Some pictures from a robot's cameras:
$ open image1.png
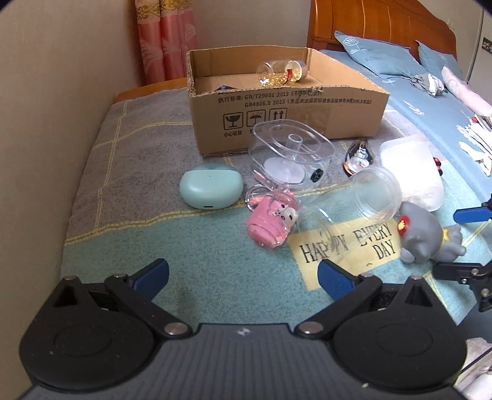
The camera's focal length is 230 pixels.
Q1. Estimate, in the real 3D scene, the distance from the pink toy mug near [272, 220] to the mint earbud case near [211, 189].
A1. They're about 62mm apart.

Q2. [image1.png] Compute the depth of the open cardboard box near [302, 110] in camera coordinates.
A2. Roughly 232mm from the viewpoint.

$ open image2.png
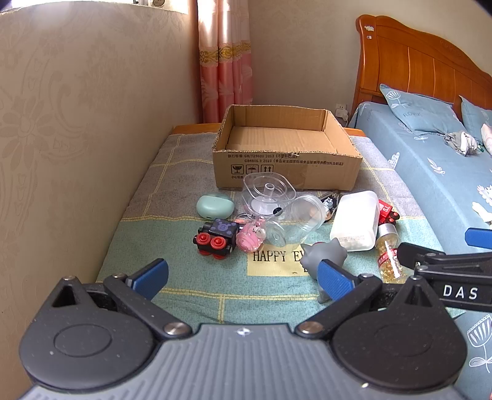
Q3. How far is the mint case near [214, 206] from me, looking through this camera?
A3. Its depth is about 352mm.

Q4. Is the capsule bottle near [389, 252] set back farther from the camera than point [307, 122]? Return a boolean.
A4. False

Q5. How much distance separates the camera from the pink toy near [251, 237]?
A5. Roughly 303mm from the viewpoint.

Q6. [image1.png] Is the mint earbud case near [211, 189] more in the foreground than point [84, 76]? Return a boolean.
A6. True

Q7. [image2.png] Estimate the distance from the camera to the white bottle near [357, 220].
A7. Roughly 282mm from the viewpoint.

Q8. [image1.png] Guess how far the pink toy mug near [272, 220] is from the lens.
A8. Approximately 177mm.

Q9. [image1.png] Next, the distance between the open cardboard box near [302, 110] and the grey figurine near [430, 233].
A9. It's about 181mm.

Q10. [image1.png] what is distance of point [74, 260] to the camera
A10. Approximately 175mm.

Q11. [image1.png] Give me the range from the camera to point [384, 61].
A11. 896mm from the camera.

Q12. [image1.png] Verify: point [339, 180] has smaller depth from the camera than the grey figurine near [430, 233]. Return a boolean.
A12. False

